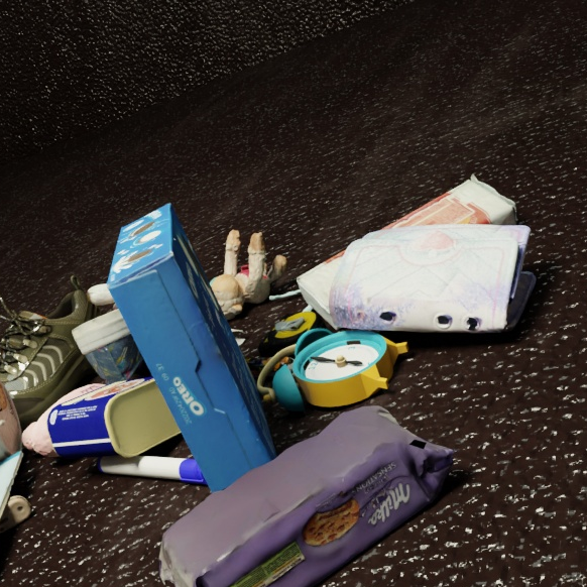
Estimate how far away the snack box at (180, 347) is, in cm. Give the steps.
Edge pixels: (127, 224), (246, 473)
Real size: about 22.7 cm
Size in pixels = sqrt((246 - 127)^2 + (473 - 224)^2) = 276 px
Focal length: about 930 px
Distance = focal length * real size / size in pixels = 930 * 22.7 / 276 = 76.5 cm
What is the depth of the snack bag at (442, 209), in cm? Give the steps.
Edge pixels: (308, 304), (503, 195)
Real size: about 22.9 cm
Size in pixels = sqrt((503 - 308)^2 + (304 - 195)^2) = 223 px
Distance = focal length * real size / size in pixels = 930 * 22.9 / 223 = 95.5 cm
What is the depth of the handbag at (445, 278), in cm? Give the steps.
Edge pixels: (332, 280), (535, 280)
Real size: about 17.9 cm
Size in pixels = 535 - 332 = 203 px
Distance = focal length * real size / size in pixels = 930 * 17.9 / 203 = 82.0 cm
